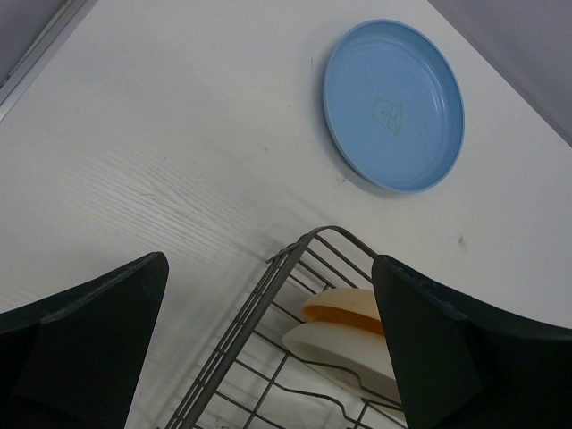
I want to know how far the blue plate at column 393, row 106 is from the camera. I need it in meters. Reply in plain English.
0.417 m.
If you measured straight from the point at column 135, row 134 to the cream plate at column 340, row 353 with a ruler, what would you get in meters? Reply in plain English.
Just about 0.247 m.
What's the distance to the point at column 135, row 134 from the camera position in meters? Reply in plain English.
The camera is 0.307 m from the point at column 135, row 134.
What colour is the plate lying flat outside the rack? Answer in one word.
Blue
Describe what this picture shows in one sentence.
A gripper is above a white surface with a plate lying on it and a wire dish rack holding other dishes.
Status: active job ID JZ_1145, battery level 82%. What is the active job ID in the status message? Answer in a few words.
The job ID is JZ_1145.
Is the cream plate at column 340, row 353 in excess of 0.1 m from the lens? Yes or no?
Yes
